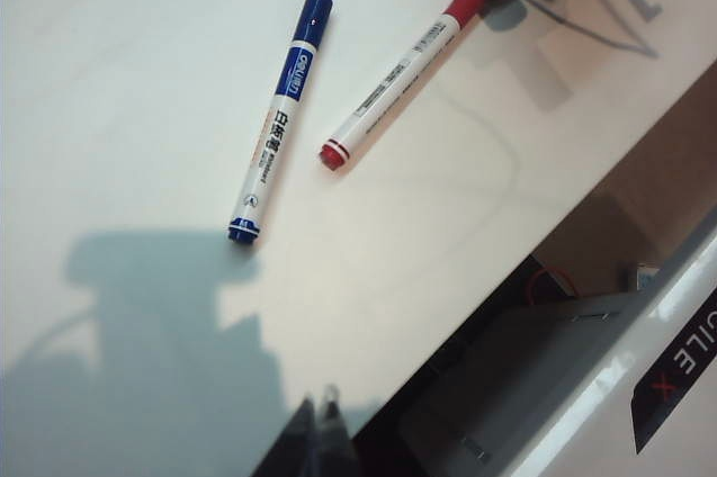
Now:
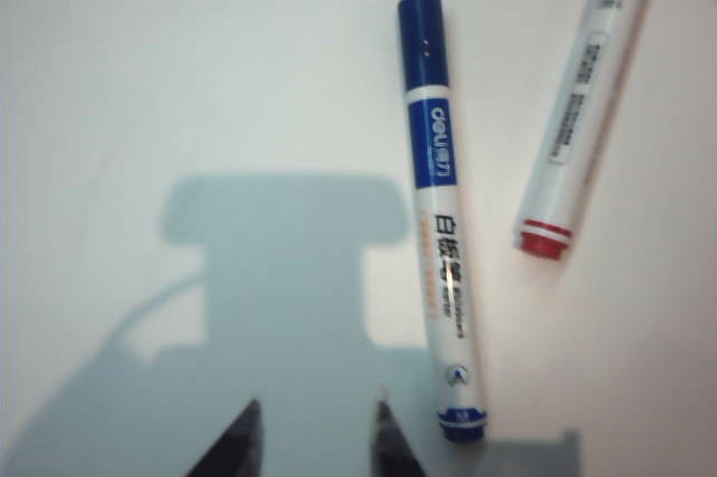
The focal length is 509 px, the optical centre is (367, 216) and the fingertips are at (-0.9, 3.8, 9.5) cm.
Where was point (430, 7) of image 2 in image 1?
[324, 1]
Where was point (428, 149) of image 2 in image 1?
[291, 75]
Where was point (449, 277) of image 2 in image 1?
[271, 147]
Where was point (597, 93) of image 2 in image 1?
[391, 89]
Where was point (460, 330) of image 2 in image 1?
[264, 177]
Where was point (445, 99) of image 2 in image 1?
[311, 53]
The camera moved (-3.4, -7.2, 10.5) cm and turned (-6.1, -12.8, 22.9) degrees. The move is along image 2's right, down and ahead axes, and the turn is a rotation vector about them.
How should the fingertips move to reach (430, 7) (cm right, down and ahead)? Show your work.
Match in image 1: (324, 1)
Lens distortion: small
Corrected for the turn = (324, 1) rotated by (6.1, 12.8, -22.9) degrees = (341, -49)
Parallax in x = 341 - 430 = -89 px
Pixels from centre = 341 - 367 = -26 px
Depth = (focal length * move right - pixels from centre * move ahead) / parallax = (509 * (-3.4) - (-26) * 10.5) / (-89) = (-1730.6 - (-273)) / (-89) = -1457.6 / (-89) = 16.4 cm
Right of the camera = (x - centre x) * depth / focal length = (430 - 367) * 16.4 / 509 = 2.0 cm
Down from the camera = (y - centre y) * depth / focal length = (7 - 216) * 16.4 / 509 = -6.7 cm
From the fingertips = (right, down, depth) - fingertips = (2.0, -6.7, 16.4) - (-0.9, 3.8, 9.5) = (2.9, -10.5, 6.9) cm
Between the fingers? no
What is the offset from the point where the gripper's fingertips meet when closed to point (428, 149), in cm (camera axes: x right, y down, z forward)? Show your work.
Match in image 1: (291, 75)
Lens distortion: small
Corrected for the turn = (291, 75) rotated by (6.1, 12.8, -22.9) degrees = (342, 39)
Parallax in y = 39 - 149 = -110 px
Pixels from centre = 39 - 216 = -177 px
Depth = (focal length * move down - pixels from centre * move ahead) / parallax = (509 * (-7.2) - (-177) * 10.5) / (-110) = (-3664.8 - (-1858.5)) / (-110) = -1806.3 / (-110) = 16.4 cm
Right of the camera = (x - centre x) * depth / focal length = (428 - 367) * 16.4 / 509 = 2.0 cm
Down from the camera = (y - centre y) * depth / focal length = (149 - 216) * 16.4 / 509 = -2.2 cm
From the fingertips = (right, down, depth) - fingertips = (2.0, -2.2, 16.4) - (-0.9, 3.8, 9.5) = (2.9, -6.0, 6.9) cm
Between the fingers? no
